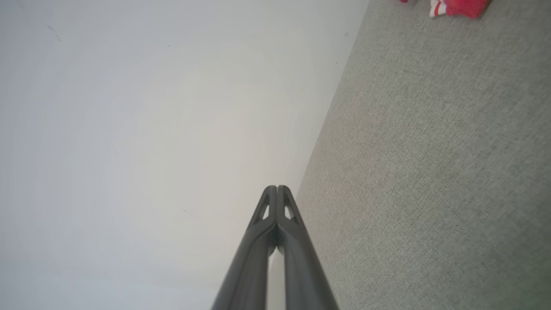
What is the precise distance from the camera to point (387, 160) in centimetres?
19.8

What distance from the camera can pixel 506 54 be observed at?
114 millimetres

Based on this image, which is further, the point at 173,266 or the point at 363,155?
the point at 173,266

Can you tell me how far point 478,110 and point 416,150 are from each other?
4.9 cm

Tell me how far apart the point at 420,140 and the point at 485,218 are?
69 mm

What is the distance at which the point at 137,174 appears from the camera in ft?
2.061

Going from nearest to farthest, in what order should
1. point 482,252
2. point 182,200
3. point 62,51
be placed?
1. point 482,252
2. point 62,51
3. point 182,200

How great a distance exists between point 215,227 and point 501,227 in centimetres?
75.1

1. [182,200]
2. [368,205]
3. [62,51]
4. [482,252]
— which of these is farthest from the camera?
[182,200]

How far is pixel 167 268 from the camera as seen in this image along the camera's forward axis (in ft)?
2.641

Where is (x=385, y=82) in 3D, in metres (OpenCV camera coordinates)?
(0.116, -0.074, 0.220)

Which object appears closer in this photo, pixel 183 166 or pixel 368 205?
pixel 368 205

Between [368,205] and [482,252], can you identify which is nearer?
[482,252]

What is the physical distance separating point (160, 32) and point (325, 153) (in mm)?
461

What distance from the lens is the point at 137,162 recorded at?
61.3 centimetres

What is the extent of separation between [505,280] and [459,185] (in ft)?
0.178

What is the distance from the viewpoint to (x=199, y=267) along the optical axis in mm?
823

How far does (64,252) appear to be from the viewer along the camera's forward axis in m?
0.714

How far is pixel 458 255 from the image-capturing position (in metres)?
0.126

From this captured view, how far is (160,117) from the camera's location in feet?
1.850

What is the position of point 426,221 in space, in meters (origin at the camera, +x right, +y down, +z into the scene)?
(0.109, 0.049, 0.151)

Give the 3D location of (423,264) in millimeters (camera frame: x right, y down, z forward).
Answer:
(105, 79, 148)

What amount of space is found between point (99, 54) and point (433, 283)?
70.2cm
